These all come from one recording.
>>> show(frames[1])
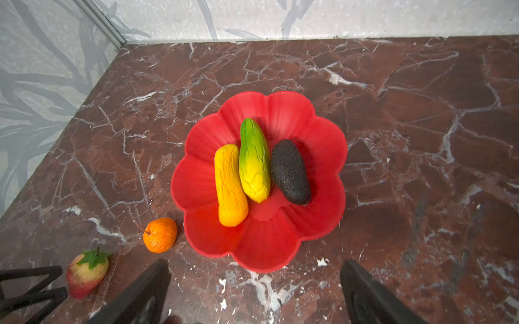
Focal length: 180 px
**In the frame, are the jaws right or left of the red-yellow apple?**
right

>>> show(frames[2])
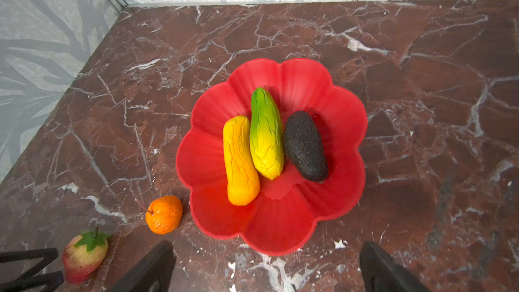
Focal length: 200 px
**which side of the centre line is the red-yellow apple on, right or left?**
left

